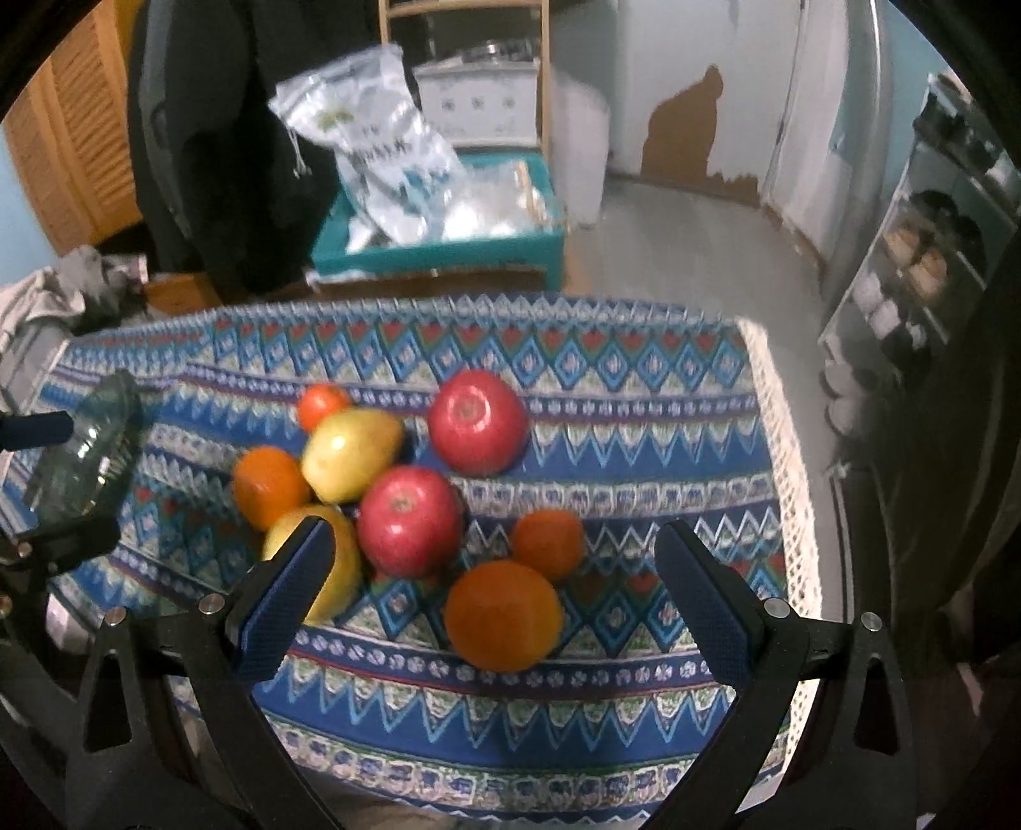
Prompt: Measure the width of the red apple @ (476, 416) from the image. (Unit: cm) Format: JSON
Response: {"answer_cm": 7.2}

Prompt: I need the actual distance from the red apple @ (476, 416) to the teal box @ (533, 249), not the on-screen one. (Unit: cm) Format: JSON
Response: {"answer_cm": 32.0}

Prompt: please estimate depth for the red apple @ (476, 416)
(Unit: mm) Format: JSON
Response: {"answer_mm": 256}

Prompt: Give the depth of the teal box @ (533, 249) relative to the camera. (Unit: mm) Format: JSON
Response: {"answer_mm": 483}

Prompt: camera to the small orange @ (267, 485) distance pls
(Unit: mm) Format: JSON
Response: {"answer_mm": 233}

